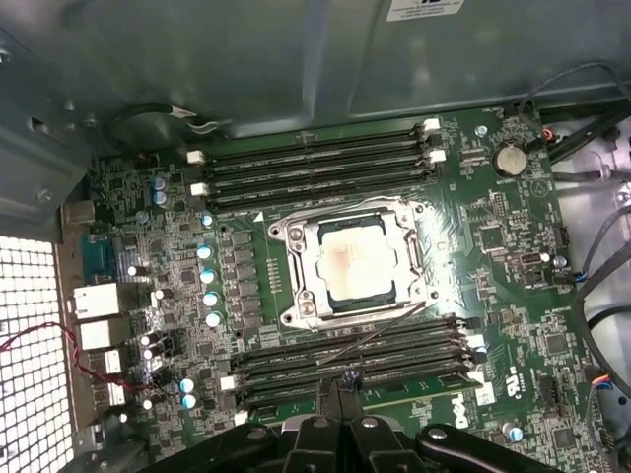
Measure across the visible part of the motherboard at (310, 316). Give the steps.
Physical size ≈ 28.7 cm
Endpoints: (130, 337), (573, 286)
Size in the image = sqrt((573 - 130)^2 + (337 - 286)^2) = 446 px
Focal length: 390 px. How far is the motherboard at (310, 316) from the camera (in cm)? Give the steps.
Distance = focal length * physical size / size in the image = 390 * 28.7 / 446 = 25.1 cm
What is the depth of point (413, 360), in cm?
24.2
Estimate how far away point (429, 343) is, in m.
0.24
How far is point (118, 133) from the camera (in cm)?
21.2
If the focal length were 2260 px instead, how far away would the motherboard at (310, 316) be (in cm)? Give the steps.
Distance = focal length * physical size / size in the image = 2260 * 28.7 / 446 = 145.4 cm
